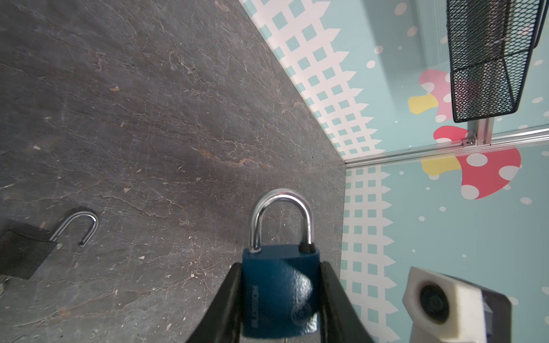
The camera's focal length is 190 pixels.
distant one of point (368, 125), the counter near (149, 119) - point (368, 125)
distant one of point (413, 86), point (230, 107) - point (413, 86)
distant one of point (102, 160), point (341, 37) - point (341, 37)
